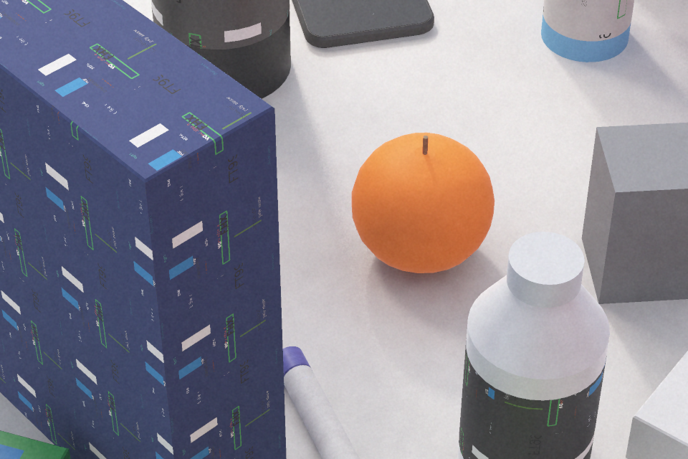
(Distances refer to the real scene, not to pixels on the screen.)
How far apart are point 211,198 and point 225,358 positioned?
85 mm

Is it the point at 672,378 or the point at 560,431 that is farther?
the point at 672,378

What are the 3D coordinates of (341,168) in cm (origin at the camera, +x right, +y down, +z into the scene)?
(-0.1, -3.2, 91.8)

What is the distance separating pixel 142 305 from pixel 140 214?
4.9cm

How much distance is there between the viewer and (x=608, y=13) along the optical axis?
962mm

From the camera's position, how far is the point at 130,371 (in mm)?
668

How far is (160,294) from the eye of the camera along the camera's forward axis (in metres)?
0.616

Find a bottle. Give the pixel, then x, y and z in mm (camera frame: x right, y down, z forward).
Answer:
(534, 358), at (76, 51, 689)

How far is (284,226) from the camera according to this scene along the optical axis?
886 mm

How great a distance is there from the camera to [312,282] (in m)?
0.856

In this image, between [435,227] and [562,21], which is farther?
[562,21]

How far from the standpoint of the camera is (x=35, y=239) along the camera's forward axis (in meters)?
0.677

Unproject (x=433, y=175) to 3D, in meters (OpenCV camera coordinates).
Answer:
(0.043, -0.026, 0.820)

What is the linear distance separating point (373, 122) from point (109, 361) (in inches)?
12.09

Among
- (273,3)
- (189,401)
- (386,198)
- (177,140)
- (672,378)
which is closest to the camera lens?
(177,140)

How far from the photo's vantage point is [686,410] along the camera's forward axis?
75.8 cm

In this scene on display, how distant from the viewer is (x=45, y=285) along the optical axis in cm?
69.3

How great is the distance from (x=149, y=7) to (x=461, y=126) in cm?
21.0
